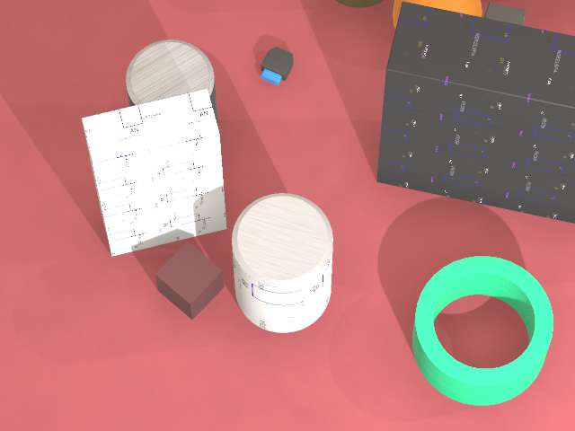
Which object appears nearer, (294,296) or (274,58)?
(294,296)

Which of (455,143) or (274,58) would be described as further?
(274,58)

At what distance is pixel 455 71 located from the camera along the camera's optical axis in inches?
63.59

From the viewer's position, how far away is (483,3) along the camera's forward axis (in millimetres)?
1866

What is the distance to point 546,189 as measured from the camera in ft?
5.73

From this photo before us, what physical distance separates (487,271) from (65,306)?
32.6cm

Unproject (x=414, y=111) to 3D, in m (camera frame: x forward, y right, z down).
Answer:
(1.670, 0.093, -0.076)

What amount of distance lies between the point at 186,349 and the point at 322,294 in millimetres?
118

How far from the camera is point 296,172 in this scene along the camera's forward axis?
1.81 meters

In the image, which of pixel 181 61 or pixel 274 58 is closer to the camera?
pixel 181 61

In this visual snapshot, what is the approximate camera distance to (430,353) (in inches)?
67.08

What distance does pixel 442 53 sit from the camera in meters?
1.62

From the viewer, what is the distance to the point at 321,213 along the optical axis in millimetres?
1681

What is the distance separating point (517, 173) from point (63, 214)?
1.172 feet

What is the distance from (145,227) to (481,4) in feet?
1.12

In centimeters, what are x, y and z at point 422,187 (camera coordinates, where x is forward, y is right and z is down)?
(179.5, 10.6, -2.2)

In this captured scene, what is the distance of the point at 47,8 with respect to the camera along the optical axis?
1865 mm
